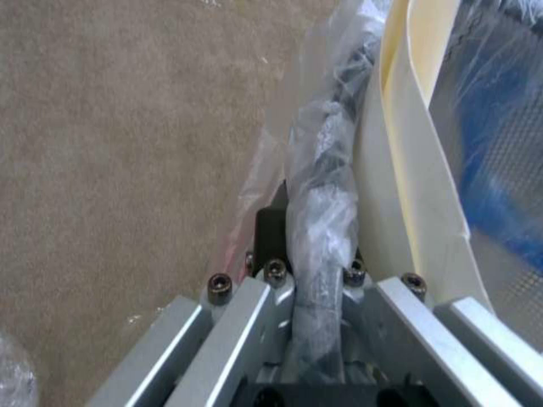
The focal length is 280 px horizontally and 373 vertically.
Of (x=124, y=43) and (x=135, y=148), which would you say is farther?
(x=124, y=43)

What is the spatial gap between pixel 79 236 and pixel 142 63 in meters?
0.295

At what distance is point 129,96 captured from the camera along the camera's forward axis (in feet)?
1.715

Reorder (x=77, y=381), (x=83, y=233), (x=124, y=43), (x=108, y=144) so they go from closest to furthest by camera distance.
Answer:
(x=77, y=381) → (x=83, y=233) → (x=108, y=144) → (x=124, y=43)

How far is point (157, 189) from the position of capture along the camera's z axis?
48.5 centimetres

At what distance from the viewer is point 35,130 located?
0.432m

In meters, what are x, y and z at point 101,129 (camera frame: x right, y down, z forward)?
(-0.294, -0.096, 0.478)

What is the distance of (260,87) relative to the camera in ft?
2.291

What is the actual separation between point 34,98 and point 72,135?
2.91 inches

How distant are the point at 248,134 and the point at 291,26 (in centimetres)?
39.3

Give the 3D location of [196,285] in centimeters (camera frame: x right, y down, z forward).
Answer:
(-12.4, 10.3, 46.1)

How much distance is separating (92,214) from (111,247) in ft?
0.164

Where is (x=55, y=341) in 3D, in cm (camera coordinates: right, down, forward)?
(-28.2, 13.6, 35.9)

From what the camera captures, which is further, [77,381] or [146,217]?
[146,217]

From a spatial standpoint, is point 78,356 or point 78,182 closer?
point 78,356

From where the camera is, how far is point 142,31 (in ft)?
1.960

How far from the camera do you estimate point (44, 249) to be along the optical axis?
0.387m

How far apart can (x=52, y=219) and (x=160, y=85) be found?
0.272 metres

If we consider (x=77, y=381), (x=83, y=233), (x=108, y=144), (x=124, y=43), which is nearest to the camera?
(x=77, y=381)

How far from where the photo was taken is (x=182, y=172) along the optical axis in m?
0.516

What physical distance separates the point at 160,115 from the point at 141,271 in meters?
0.235

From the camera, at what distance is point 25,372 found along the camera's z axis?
304 mm

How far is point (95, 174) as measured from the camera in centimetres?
44.9
